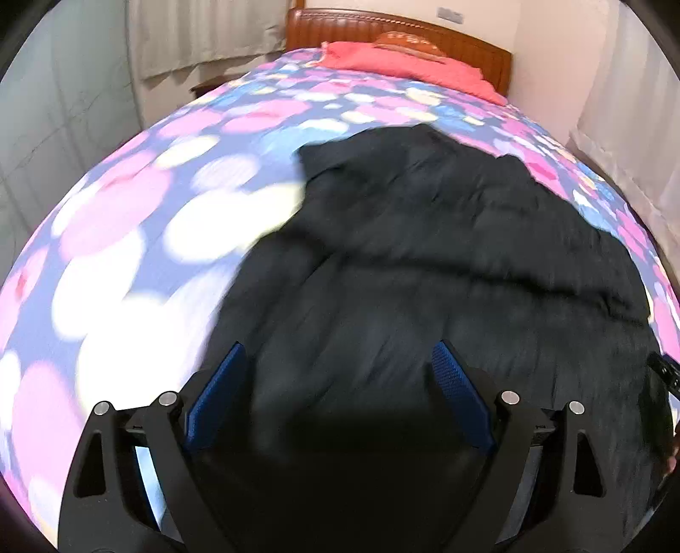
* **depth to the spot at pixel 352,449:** 3.9 in
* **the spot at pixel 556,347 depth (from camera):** 5.4 in
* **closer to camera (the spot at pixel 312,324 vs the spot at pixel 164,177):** the spot at pixel 312,324
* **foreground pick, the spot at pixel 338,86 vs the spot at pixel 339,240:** the spot at pixel 339,240
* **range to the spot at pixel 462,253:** 7.2 in
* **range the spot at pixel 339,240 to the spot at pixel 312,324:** 2.4 in
